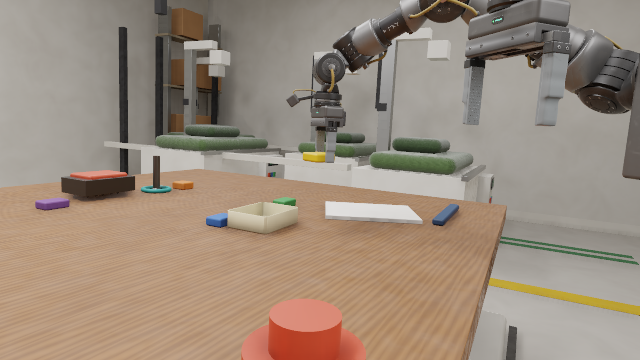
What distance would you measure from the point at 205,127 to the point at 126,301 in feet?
13.995

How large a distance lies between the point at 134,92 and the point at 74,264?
5788mm

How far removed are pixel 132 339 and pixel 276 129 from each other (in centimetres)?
623.8

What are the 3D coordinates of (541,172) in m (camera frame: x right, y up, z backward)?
(2.686, 0.091, -5.008)

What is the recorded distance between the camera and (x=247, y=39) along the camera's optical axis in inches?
264.71

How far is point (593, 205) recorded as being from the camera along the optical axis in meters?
4.801

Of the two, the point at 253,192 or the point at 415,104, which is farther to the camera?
the point at 415,104

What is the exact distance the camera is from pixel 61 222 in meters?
1.007

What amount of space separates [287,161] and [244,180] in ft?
6.894

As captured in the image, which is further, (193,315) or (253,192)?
(253,192)

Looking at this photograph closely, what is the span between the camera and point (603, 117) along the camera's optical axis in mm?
4681

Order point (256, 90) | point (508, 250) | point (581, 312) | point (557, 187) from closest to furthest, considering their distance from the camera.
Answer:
point (581, 312) < point (508, 250) < point (557, 187) < point (256, 90)

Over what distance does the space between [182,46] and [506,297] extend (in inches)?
233.94

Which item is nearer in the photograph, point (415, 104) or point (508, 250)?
point (508, 250)

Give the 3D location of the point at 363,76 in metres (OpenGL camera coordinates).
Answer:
(0.622, 1.479, -5.902)

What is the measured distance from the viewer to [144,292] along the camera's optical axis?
24.77 inches

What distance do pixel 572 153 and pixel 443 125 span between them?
4.997 ft

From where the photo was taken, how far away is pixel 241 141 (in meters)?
4.816

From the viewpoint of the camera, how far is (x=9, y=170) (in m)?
4.563

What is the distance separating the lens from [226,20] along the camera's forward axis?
22.554 feet

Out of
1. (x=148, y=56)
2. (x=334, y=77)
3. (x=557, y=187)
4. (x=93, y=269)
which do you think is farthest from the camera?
(x=148, y=56)

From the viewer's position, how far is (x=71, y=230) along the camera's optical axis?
0.943m

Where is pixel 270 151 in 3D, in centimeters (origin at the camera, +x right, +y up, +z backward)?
(-62.0, 35.7, -516.9)
